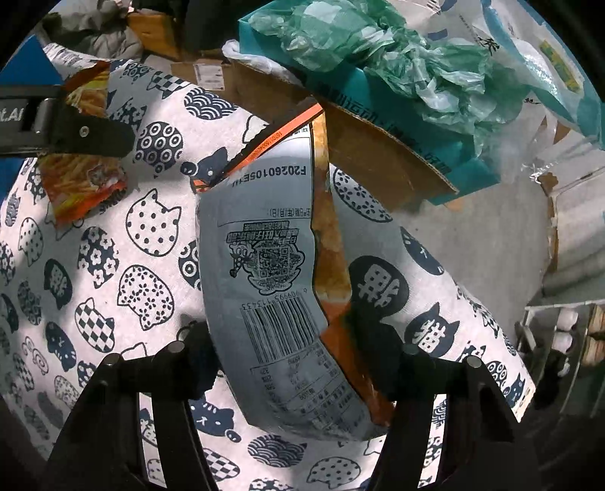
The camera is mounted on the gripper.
Query: distance from camera to the spot at (225,149)? Tell me briefly.
Result: The spot at (225,149) sits 12.2 cm from the camera.
Query: How much distance separates the camera from the spot at (346,136)? Answer in a sentence.
Result: The distance from the camera to the spot at (346,136) is 26.2 cm.
Query: How far would I have to move to get from the spot at (356,244) to the spot at (346,136) in a straight line? Answer in a sentence.
Result: The actual distance between the spot at (356,244) and the spot at (346,136) is close to 19.8 cm.
Query: Estimate the distance between the camera and the spot at (356,244). Answer in a sentence.
Result: The spot at (356,244) lies at roughly 11.9 cm from the camera.
Query: Estimate how far from the lens the spot at (464,341) is. Answer in a sentence.
Result: As far as I can tell, the spot at (464,341) is 11.5 cm from the camera.
Query: If you measured straight from the spot at (225,149) to the spot at (404,272) with a ruler, what would you get? Answer in a sentence.
Result: In the real scene, the spot at (225,149) and the spot at (404,272) are separated by 12.2 cm, point to point.
Query: how far away is the spot at (155,84) from the camera in this shot
Answer in a sentence.
Result: The camera sees the spot at (155,84) at a depth of 12.2 cm.
Query: Depth estimate for the spot at (404,272), please. Answer in a sentence.
Result: The spot at (404,272) has a depth from the camera of 11.7 cm.
